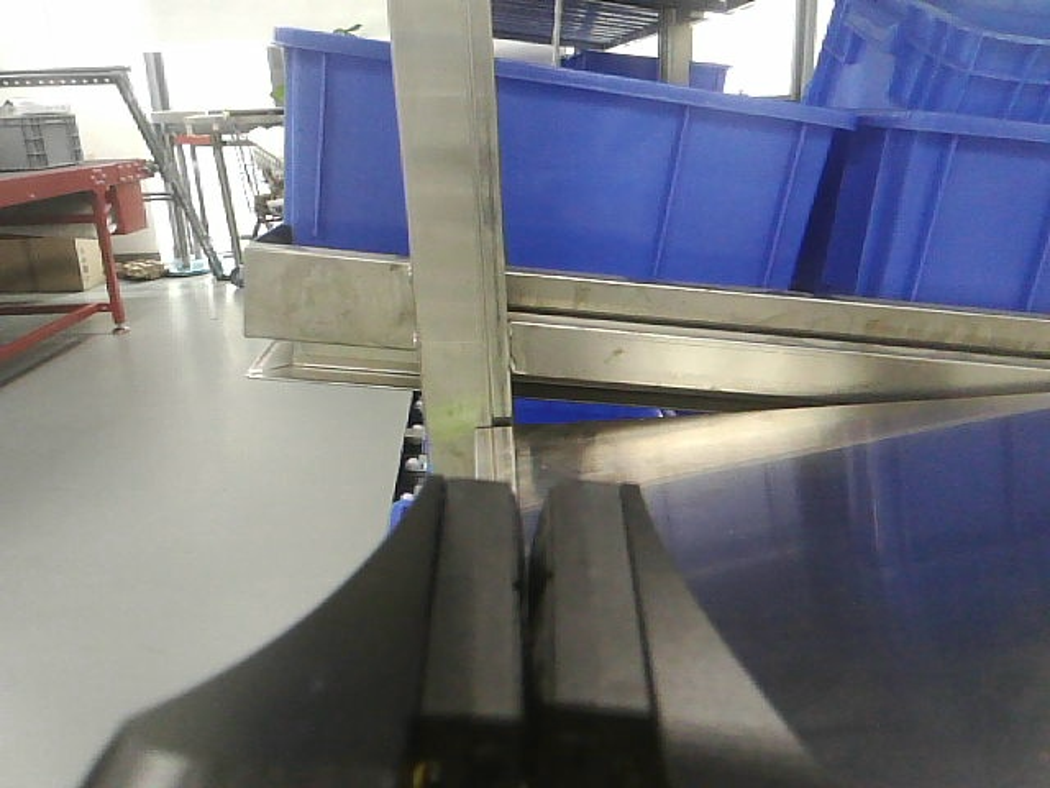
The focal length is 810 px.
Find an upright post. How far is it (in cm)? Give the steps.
Pixel: (451, 247)
Edges: (409, 243), (503, 238)
Apparent span = sqrt((503 - 409)**2 + (243 - 238)**2) = 94 px
Real span ~ 6.1 cm
Distance = focal length * real span / apparent span = 810 * 6.1 / 94 = 52.6 cm
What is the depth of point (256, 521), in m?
1.755
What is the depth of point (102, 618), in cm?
142.8
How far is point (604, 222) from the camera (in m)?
0.672
